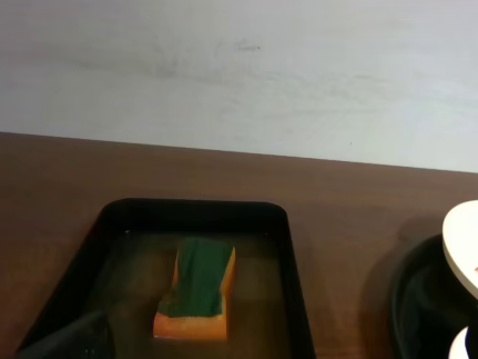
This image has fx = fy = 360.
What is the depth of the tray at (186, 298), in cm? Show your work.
Real size ≈ 19.1 cm
Opposite edges: (50, 298), (302, 298)
Size in pixels = 302 - 50 = 252 px
Depth = focal length * real size / size in pixels = 360 * 19.1 / 252 = 27.3 cm
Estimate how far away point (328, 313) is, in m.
0.33
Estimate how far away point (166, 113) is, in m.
0.58
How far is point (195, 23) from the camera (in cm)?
51.8
